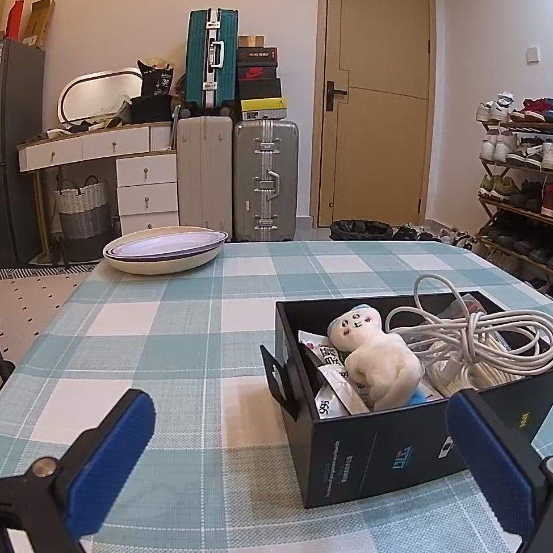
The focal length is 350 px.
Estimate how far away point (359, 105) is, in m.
2.177
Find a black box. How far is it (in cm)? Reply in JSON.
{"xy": [251, 88], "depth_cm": 169.9}
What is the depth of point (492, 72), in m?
1.625
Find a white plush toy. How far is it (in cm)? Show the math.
Location: (381, 362)
Edges: (350, 376), (401, 338)
Size in pixels = sqrt((401 - 350)**2 + (376 - 338)**2) = 64 px
Real size ~ 3.6 cm
Depth = focal length * real size / size in pixels = 350 * 3.6 / 64 = 19.7 cm
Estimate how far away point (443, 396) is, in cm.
21.2
